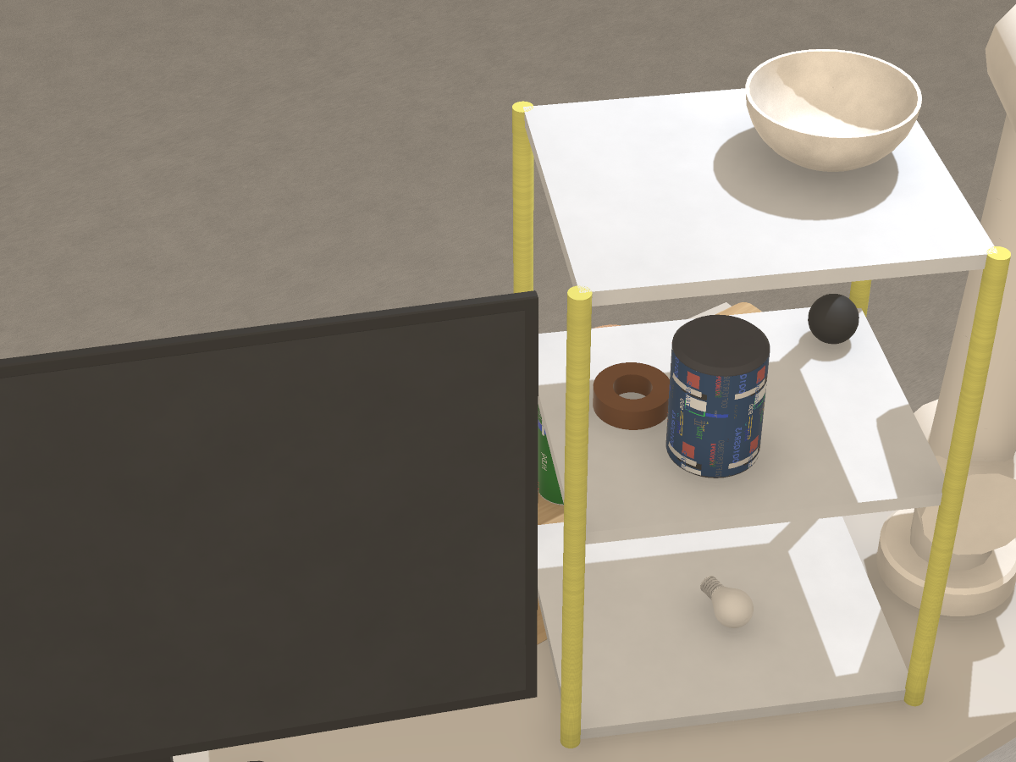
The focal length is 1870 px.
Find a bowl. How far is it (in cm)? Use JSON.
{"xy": [831, 107], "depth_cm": 143.6}
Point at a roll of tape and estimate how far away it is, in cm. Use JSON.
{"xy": [631, 408], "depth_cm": 149.8}
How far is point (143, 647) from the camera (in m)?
1.308
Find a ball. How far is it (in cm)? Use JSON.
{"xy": [833, 318], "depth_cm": 156.4}
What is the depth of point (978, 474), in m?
1.574
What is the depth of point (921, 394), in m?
2.929
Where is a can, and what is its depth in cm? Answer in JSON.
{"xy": [716, 395], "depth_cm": 140.4}
